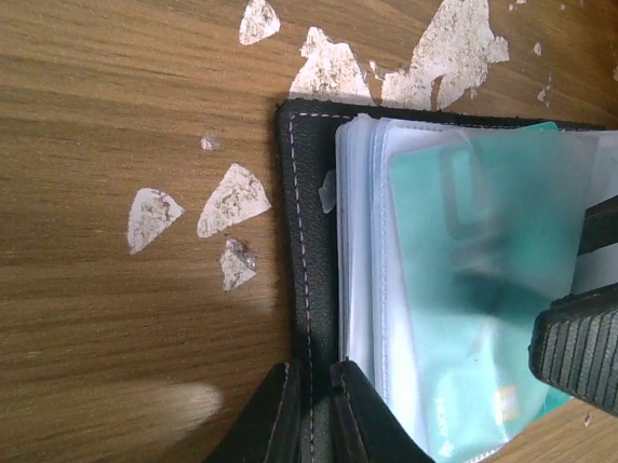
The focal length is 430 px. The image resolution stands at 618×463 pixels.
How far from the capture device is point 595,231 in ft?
0.404

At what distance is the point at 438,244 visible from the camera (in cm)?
10.4

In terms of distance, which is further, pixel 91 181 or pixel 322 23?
pixel 322 23

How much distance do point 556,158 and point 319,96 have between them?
8.1 centimetres

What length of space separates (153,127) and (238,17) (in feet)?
0.098

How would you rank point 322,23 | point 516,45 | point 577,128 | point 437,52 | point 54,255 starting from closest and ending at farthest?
point 54,255
point 322,23
point 437,52
point 516,45
point 577,128

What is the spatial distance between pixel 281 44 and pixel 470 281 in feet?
0.246

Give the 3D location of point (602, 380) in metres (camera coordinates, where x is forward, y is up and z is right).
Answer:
(0.083, -0.030, 0.059)

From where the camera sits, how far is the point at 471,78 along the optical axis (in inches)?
5.09

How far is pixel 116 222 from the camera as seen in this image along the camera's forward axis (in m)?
0.076

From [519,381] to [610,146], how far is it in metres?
0.090

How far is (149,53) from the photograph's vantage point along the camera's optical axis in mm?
78

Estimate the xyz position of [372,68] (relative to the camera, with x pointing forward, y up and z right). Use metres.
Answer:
(0.108, 0.041, 0.016)

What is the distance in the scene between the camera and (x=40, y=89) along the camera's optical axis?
69 millimetres

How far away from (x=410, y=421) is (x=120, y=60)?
10.1 cm

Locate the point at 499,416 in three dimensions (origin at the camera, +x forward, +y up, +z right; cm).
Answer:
(11.8, -5.3, 5.4)

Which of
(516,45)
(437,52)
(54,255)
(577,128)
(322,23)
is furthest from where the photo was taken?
(577,128)

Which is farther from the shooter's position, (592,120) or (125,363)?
(592,120)

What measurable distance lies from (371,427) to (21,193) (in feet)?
0.219

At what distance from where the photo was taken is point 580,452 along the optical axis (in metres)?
0.183

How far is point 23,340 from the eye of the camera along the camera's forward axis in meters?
0.069

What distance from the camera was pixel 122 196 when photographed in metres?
0.077

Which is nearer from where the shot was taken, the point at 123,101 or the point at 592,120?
the point at 123,101
